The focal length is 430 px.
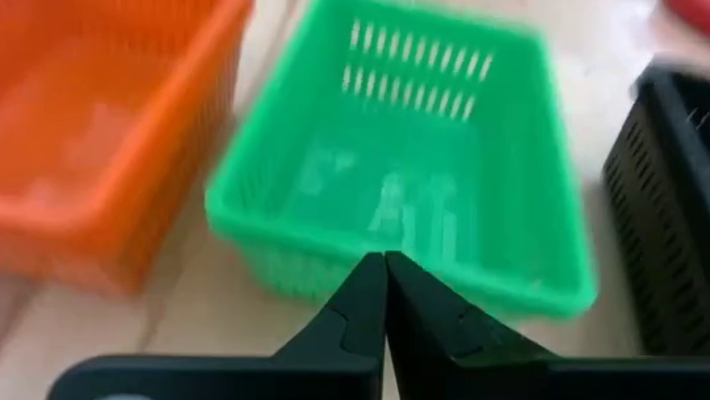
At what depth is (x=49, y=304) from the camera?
148 millimetres

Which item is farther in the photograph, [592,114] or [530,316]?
[592,114]

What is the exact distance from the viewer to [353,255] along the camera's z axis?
11.9cm

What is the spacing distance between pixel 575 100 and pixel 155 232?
0.26 m

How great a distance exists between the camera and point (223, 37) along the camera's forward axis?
16.3 cm

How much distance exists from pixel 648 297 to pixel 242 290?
165mm

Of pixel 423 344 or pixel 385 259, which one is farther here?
pixel 385 259

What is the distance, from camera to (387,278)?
0.09 meters

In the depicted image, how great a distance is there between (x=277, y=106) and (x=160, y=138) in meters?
0.04

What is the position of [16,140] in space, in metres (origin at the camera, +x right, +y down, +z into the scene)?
(-0.149, -0.026, 0.181)

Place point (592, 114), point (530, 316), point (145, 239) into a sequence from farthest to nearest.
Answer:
1. point (592, 114)
2. point (145, 239)
3. point (530, 316)

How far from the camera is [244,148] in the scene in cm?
13.4

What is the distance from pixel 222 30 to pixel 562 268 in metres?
0.14

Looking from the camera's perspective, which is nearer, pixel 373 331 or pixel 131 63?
pixel 373 331

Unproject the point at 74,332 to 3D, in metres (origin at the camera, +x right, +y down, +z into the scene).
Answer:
(-0.097, 0.046, 0.144)

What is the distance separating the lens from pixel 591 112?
26.9cm

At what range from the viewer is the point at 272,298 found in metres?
0.16

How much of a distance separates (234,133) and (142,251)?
0.281 feet

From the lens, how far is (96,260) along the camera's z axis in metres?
0.11

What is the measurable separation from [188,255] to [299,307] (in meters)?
0.05

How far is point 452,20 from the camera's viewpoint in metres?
0.19

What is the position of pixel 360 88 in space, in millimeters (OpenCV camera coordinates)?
(3, -61, 232)

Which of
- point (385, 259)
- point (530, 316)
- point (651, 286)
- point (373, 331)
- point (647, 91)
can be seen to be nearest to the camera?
point (373, 331)
